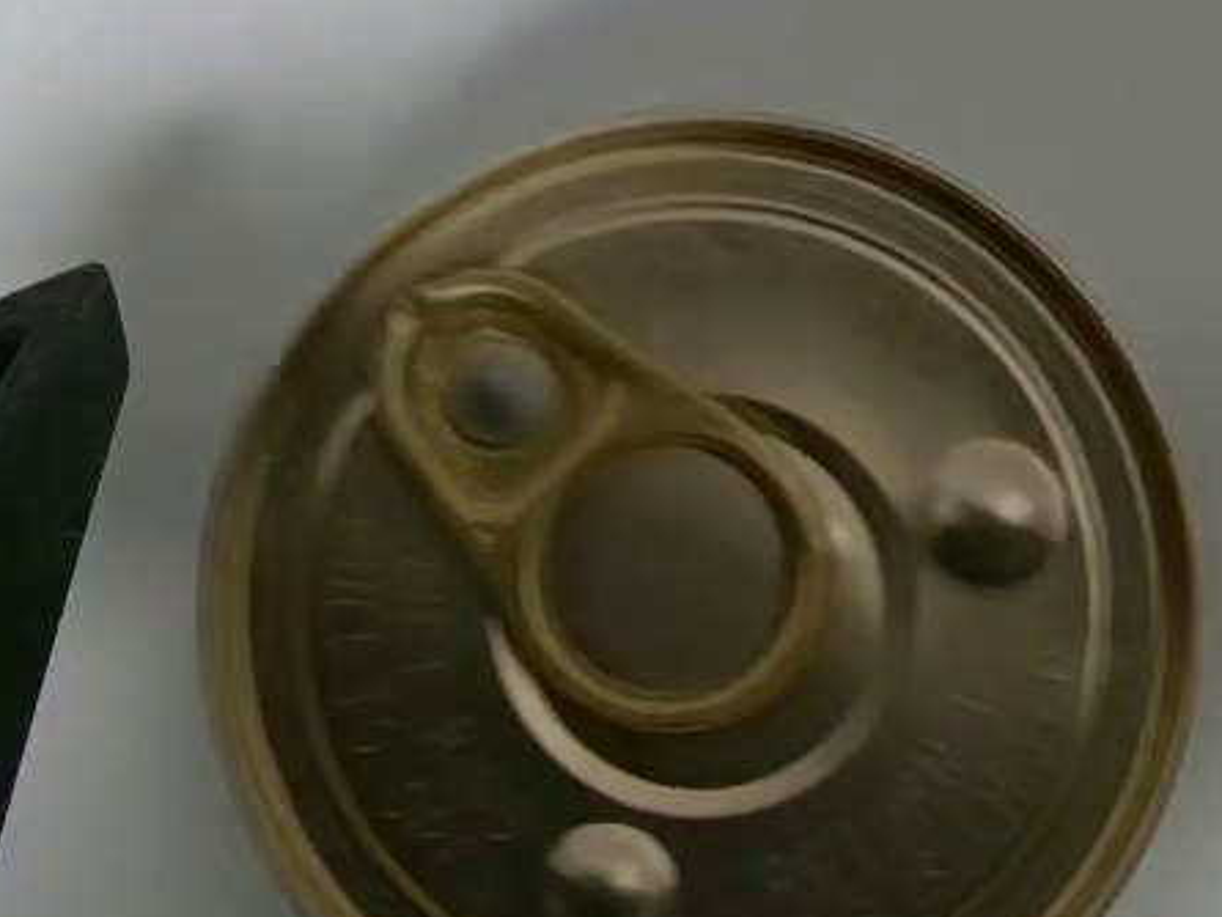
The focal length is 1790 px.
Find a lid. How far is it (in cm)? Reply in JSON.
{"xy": [698, 569], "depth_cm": 12.5}
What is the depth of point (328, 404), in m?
0.128
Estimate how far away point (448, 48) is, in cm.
16.0
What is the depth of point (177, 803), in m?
0.156
